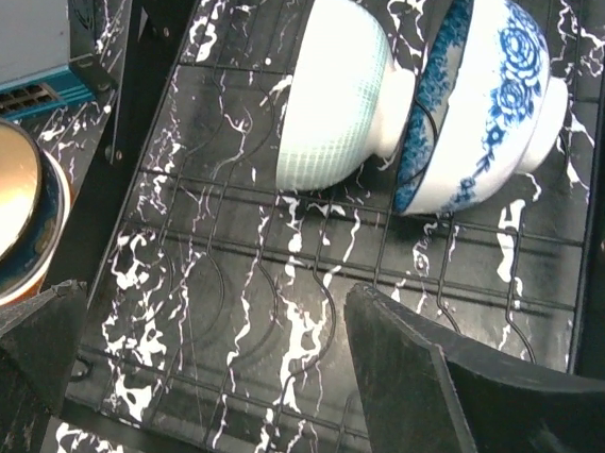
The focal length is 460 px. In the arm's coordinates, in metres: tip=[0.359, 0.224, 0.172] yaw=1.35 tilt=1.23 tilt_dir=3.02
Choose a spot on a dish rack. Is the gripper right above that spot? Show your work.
Dish rack: pixel (215, 363)
Spot straight below the gripper: (289, 345)
Error right in the image ≈ -0.048 m
Error up in the image ≈ -0.010 m
Image right, in the arm's axes = (cos(yaw), sin(yaw)) = (cos(1.35), sin(1.35)) = (0.219, 0.976)
Image up, in the arm's axes = (-sin(yaw), cos(yaw)) = (-0.976, 0.219)
Move = error right × image right + error up × image up = -0.048 × (0.219, 0.976) + (-0.010) × (-0.976, 0.219) = (-0.001, -0.049) m
Target = tip + move = (0.359, 0.224) + (-0.001, -0.049) = (0.358, 0.175) m
Length of the move = √((-0.001)² + (-0.049)²) = 0.049 m
Lined up (within 0.02 m)? 0.049 ≥ 0.02, so no
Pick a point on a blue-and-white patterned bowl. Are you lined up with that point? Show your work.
Blue-and-white patterned bowl: pixel (485, 79)
Spot straight below the gripper: (289, 345)
Error right in the image ≈ 0.105 m
Error up in the image ≈ 0.088 m
Image right, in the arm's axes = (cos(yaw), sin(yaw)) = (cos(1.35), sin(1.35)) = (0.219, 0.976)
Image up, in the arm's axes = (-sin(yaw), cos(yaw)) = (-0.976, 0.219)
Move = error right × image right + error up × image up = 0.105 × (0.219, 0.976) + 0.088 × (-0.976, 0.219) = (-0.063, 0.122) m
Target = tip + move = (0.359, 0.224) + (-0.063, 0.122) = (0.296, 0.346) m
Length of the move = √((-0.063)² + 0.122²) = 0.137 m
Lined up (within 0.02 m)? 0.137 ≥ 0.02, so no
